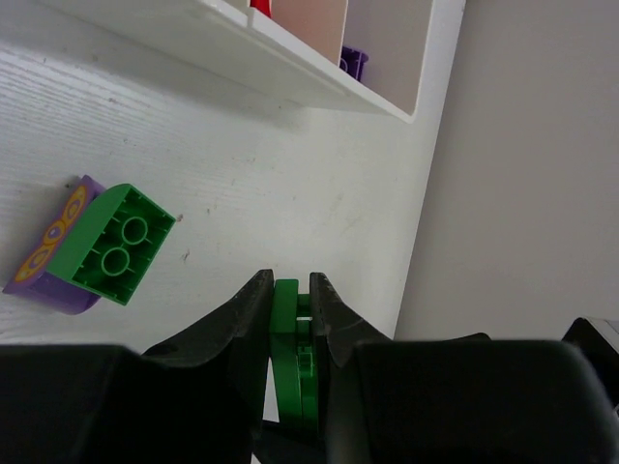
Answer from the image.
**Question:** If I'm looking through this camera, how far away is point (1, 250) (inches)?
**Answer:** About 6.4 in.

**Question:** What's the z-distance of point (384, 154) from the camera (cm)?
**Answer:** The camera is 50.8 cm from point (384, 154).

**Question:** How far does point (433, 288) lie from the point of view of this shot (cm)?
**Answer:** 75.0 cm or so.

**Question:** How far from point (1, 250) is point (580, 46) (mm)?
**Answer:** Around 841 mm.

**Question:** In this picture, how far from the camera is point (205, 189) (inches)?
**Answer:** It's roughly 10.0 in from the lens.

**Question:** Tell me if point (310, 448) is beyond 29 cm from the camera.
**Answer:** No.

